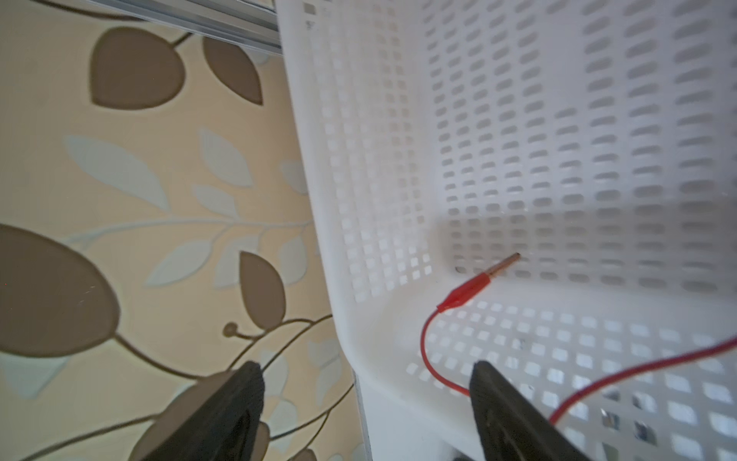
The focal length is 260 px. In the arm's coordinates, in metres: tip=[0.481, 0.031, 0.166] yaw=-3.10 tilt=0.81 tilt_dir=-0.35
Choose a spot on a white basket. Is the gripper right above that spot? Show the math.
White basket: pixel (531, 127)
Where the gripper would land: (495, 274)
Offset right in the image ≈ 0.014 m
Offset up in the image ≈ 0.098 m
Image right, in the arm's axes = (cos(yaw), sin(yaw)) = (cos(-3.10), sin(-3.10)) = (-0.999, -0.042)
Image up, in the arm's axes = (-sin(yaw), cos(yaw)) = (0.042, -0.999)
Move = offset right × image right + offset up × image up = 0.014 × (-0.999, -0.042) + 0.098 × (0.042, -0.999) = (-0.010, -0.098) m
Target = tip + move = (0.481, 0.031) + (-0.010, -0.098) = (0.471, -0.067) m
Length of the move = √((-0.010)² + (-0.098)²) = 0.099 m
Lined up (within 0.02 m)? 0.099 ≥ 0.02, so no
